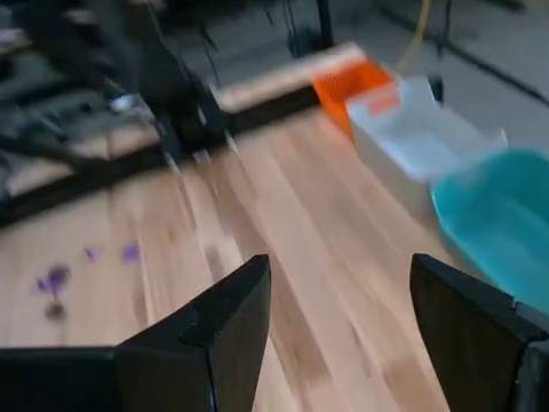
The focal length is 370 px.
Which is closer to where the photo was taken from, the spot at pixel (132, 218) or the spot at pixel (375, 213)?
Answer: the spot at pixel (375, 213)
Not the pixel distance, the real one: how far is the spot at pixel (294, 116) from the spot at pixel (418, 45)? Use centimeters.
Answer: about 225.1 centimeters
Is the separation between the spot at pixel (190, 169) and the camera under 100 centimeters?
Answer: yes
